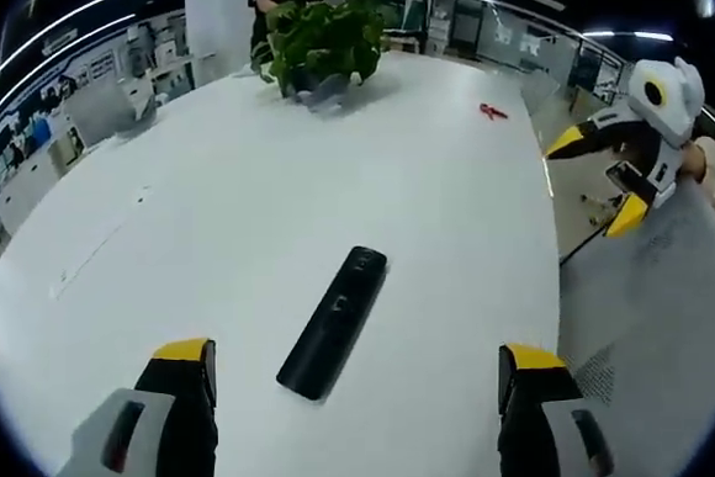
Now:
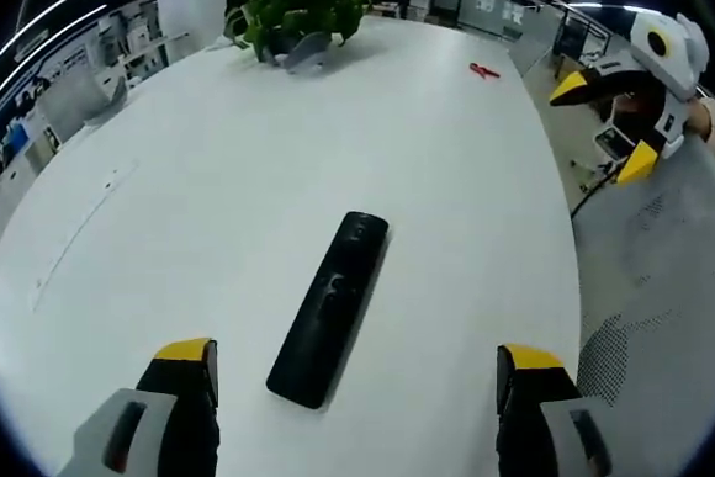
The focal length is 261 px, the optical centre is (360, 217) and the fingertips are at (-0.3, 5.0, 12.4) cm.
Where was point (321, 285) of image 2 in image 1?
[328, 303]
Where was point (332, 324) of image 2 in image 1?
[334, 334]
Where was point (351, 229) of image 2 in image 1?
[356, 262]
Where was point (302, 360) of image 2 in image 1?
[309, 360]
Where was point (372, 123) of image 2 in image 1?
[383, 164]
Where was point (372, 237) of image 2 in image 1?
[373, 268]
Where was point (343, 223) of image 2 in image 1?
[349, 256]
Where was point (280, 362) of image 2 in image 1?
[290, 361]
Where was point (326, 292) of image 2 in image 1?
[331, 309]
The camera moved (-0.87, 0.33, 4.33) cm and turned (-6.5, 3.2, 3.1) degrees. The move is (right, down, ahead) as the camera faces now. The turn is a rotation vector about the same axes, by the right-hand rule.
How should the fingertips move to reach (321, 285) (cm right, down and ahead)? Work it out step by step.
In image 1: (328, 303)
Lens distortion: too large to triangulate
Estimated depth ~ 17.2 cm
Right of the camera = (x - centre x) * depth / focal length = (321 - 360) * 17.2 / 261 = -2.6 cm
Down from the camera = (y - centre y) * depth / focal length = (285 - 217) * 17.2 / 261 = 4.5 cm
Offset = (right, down, depth) - fingertips = (-2.6, 4.5, 17.2) - (-0.3, 5.0, 12.4) = (-2.3, -0.5, 4.8) cm
Between the fingers? no
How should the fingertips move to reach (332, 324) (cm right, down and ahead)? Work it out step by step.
In image 1: (334, 334)
Lens distortion: too large to triangulate
Estimated depth ~ 15.5 cm
Right of the camera ~ -1.8 cm
Down from the camera ~ 6.8 cm
Offset = (right, down, depth) - fingertips = (-1.8, 6.8, 15.5) - (-0.3, 5.0, 12.4) = (-1.5, 1.8, 3.1) cm
Between the fingers? no
